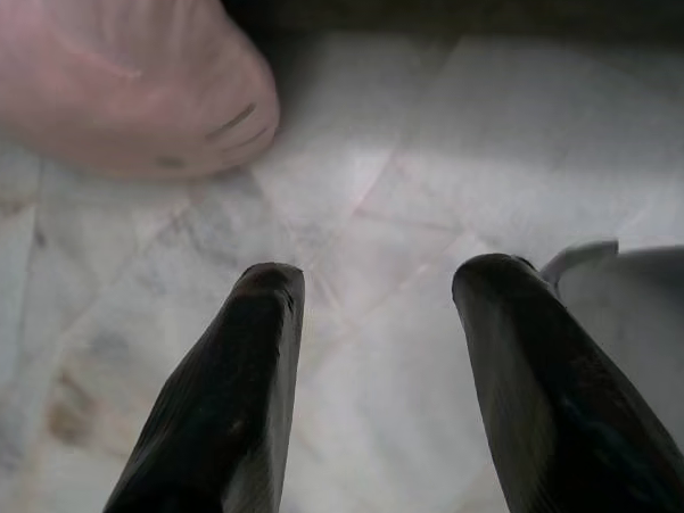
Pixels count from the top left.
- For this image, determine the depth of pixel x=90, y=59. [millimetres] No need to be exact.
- Relative to the camera, pixel x=90, y=59 sits at a depth of 409 mm.
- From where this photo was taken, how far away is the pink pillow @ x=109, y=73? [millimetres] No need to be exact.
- The camera depth at the pink pillow @ x=109, y=73 is 421 mm.
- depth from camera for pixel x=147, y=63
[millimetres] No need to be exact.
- Pixel x=147, y=63 lies at roughly 423 mm from the camera.
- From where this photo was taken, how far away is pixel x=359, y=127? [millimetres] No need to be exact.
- The estimated depth of pixel x=359, y=127 from the camera is 641 mm.
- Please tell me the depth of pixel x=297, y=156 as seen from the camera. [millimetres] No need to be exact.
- Seen from the camera, pixel x=297, y=156 lies at a depth of 661 mm.
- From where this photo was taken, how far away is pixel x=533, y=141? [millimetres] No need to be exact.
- The distance between the lens and pixel x=533, y=141 is 590 mm.
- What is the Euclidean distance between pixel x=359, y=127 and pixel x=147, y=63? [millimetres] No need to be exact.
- distance from pixel x=359, y=127 to pixel x=147, y=63 is roughly 298 mm
